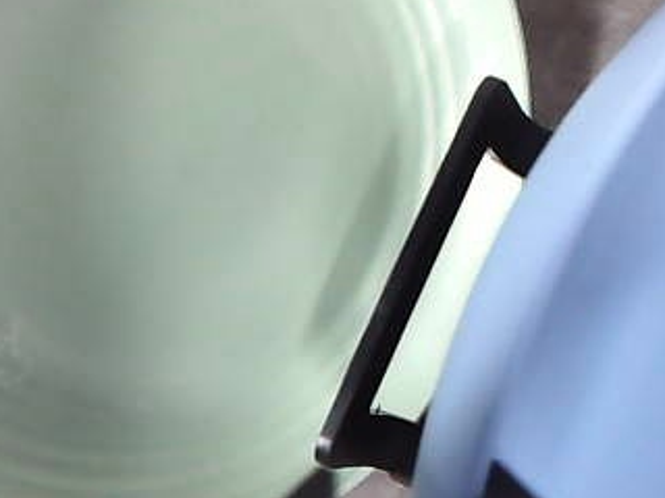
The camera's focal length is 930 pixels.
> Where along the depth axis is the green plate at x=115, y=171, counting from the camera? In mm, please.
245 mm
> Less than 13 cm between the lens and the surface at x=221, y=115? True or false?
false
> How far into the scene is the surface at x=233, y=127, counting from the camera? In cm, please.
25.9 cm
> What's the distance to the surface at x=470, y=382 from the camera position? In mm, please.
107 mm
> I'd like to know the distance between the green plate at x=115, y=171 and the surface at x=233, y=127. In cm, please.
3.4 cm
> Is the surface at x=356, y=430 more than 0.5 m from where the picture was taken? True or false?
false
